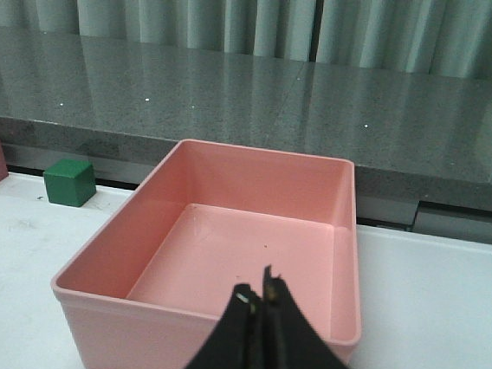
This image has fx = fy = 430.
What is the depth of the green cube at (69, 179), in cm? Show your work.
Physical size ≈ 6.7 cm
Opposite edges: (69, 159), (69, 205)
Apparent size = 205 - 159 = 46 px
Distance = focal length × physical size / apparent size = 430 × 6.7 / 46 = 62.6 cm
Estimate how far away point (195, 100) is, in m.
0.772
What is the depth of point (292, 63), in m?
1.079
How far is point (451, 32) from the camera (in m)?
1.061
